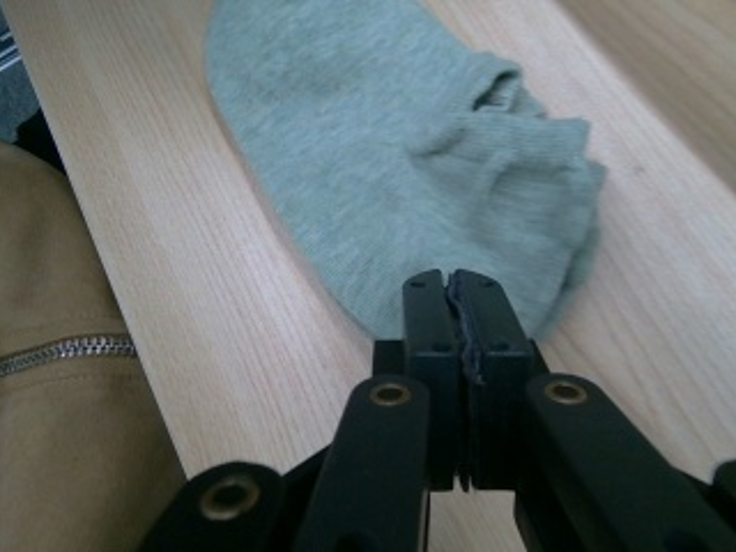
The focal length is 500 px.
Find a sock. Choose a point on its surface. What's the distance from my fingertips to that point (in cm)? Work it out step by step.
Where the fingertips would meet: pixel (445, 305), depth ≈ 11.2 cm
Sock: pixel (380, 148), depth ≈ 15.4 cm
Ahead = object depth - fingertip depth = 15.4 - 11.2 = 4.2 cm
Right of the fingertips ≈ -1.7 cm
Down from the fingertips ≈ -4.6 cm
Total distance = √(ahead² + right² + down²) = √(4.2² + (-1.7)² + (-4.6)²) = 6.5 cm
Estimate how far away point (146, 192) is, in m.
0.17
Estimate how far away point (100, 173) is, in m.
0.18
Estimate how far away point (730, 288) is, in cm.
13.4
